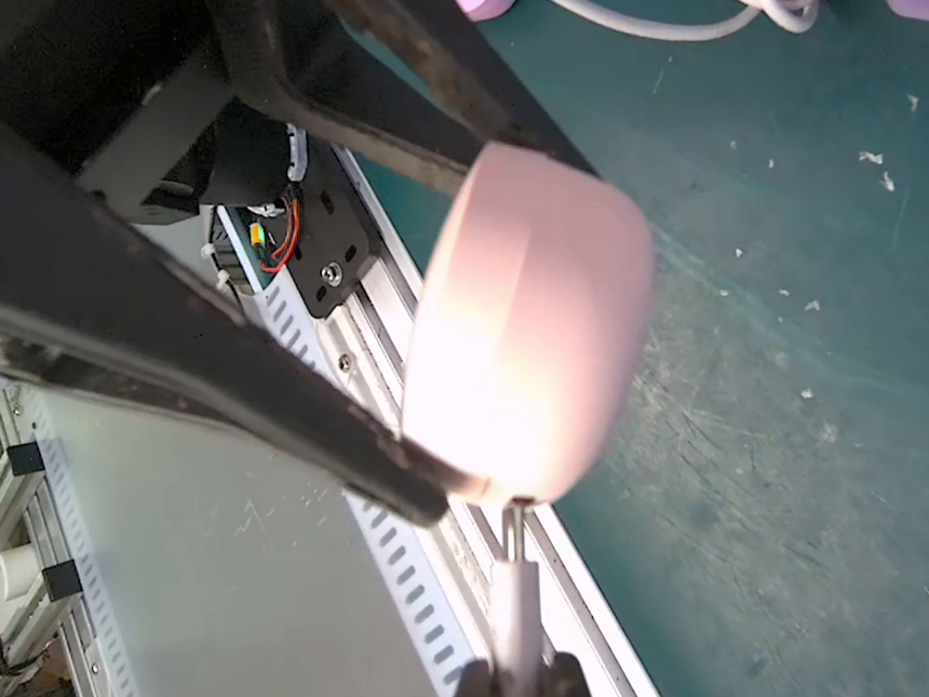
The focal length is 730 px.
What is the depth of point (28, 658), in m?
0.755
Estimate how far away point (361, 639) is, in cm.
44.0
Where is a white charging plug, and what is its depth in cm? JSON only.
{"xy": [514, 619], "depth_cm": 9.1}
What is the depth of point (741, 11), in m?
0.291
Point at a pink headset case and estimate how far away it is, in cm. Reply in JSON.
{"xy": [528, 327], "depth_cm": 8.3}
